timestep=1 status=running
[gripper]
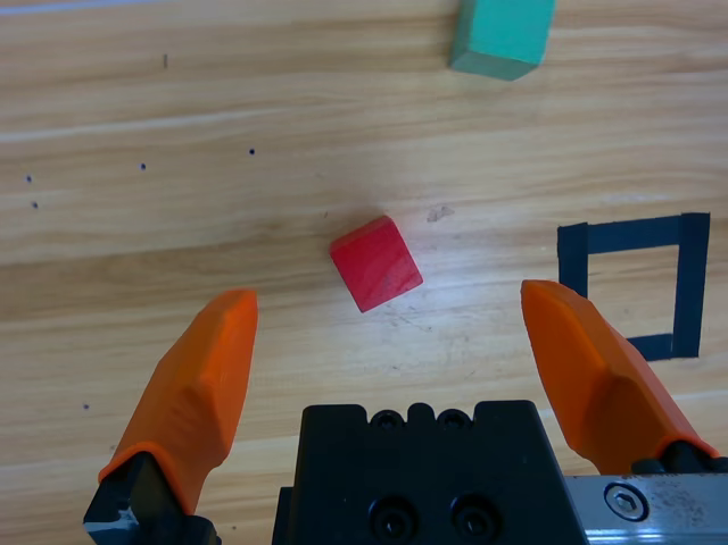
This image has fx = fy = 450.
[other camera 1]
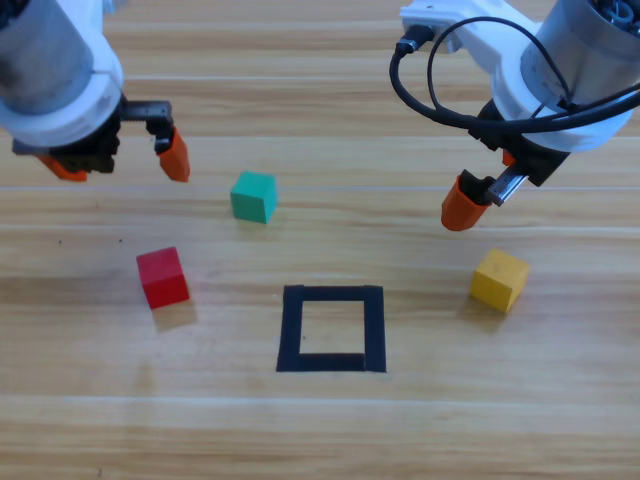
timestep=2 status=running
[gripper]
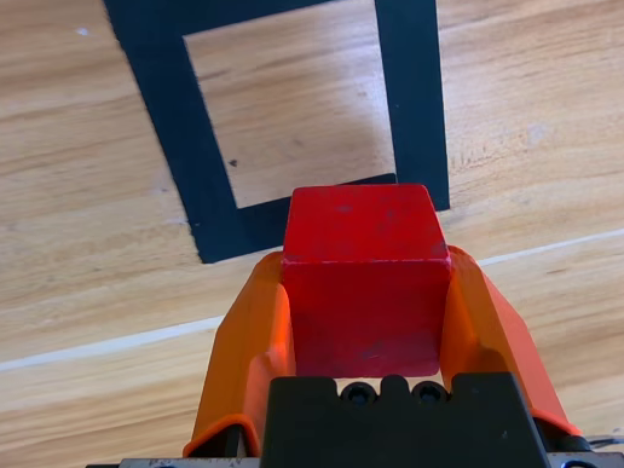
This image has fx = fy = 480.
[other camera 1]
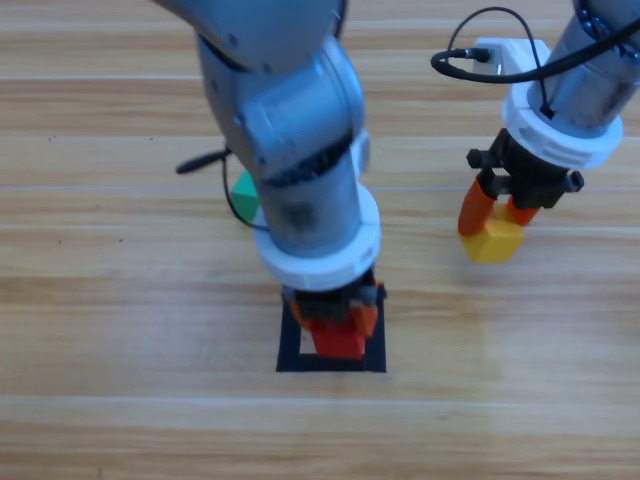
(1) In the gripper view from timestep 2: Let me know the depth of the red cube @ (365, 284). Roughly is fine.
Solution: about 0.11 meters
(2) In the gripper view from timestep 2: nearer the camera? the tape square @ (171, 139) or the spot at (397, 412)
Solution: the spot at (397, 412)
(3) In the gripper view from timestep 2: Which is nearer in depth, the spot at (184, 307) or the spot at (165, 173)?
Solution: the spot at (165, 173)
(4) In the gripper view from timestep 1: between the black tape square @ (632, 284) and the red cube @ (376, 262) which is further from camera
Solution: the black tape square
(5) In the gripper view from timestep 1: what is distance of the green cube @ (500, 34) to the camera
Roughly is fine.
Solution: about 0.23 meters
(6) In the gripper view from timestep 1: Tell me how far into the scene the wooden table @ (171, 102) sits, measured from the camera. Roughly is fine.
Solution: about 0.26 meters
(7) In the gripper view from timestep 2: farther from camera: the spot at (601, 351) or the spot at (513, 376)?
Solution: the spot at (601, 351)
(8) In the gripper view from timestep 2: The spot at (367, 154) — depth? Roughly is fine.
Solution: about 0.18 meters
